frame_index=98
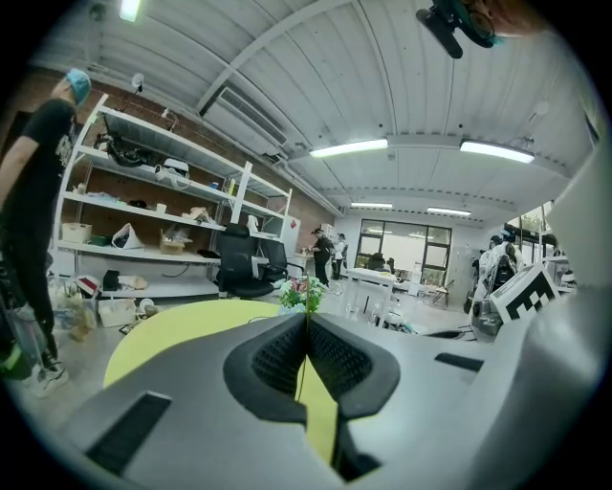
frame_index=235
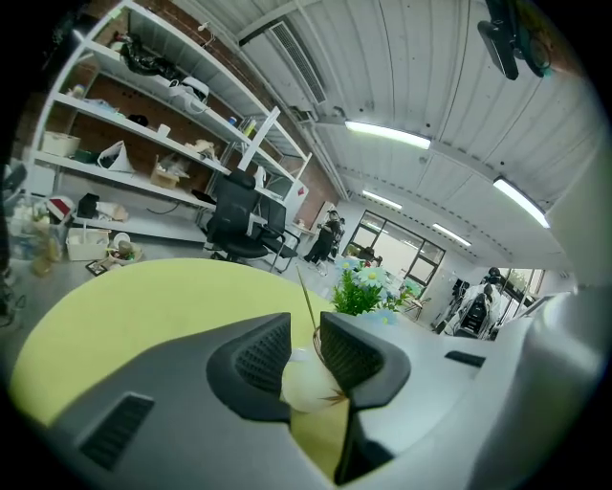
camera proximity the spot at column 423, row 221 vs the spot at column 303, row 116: The spot at column 303, row 116.
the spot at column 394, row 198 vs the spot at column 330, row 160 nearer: The spot at column 330, row 160.
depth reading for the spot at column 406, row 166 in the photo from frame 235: 2.63 metres.
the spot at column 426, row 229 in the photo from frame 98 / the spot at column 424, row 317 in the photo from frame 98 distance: 3.61 metres.
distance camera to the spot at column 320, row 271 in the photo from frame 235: 3.91 metres.
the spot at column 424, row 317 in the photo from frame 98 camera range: 2.66 metres.
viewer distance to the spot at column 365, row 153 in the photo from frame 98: 2.63 metres.
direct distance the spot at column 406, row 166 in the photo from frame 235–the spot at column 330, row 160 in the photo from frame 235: 1.89 metres.
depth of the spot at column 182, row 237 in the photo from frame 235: 1.42 metres.
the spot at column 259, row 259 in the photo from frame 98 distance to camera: 2.57 metres.
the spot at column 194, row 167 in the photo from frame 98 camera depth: 1.83 metres.
